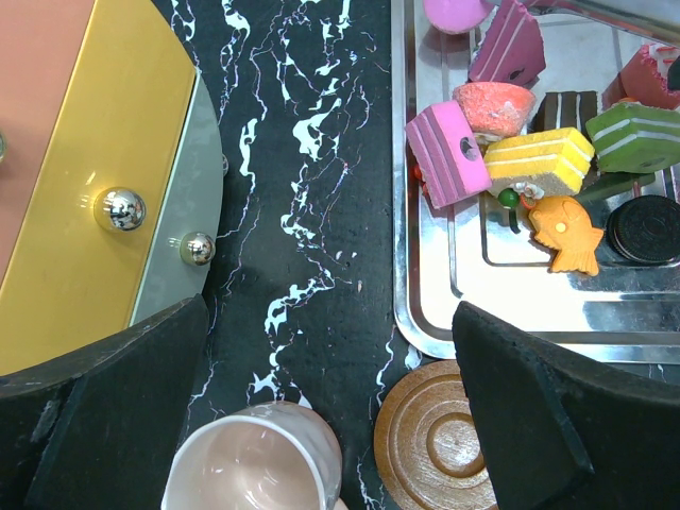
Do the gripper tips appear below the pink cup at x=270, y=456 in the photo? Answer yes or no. No.
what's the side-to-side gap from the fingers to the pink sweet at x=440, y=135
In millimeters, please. right 72
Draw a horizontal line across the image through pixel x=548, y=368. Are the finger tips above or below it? Above.
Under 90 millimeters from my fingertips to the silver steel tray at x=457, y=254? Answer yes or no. No.
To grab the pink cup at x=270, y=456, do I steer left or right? left
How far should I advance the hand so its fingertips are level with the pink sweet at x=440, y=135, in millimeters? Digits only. 157
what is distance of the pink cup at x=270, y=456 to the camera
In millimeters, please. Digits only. 290
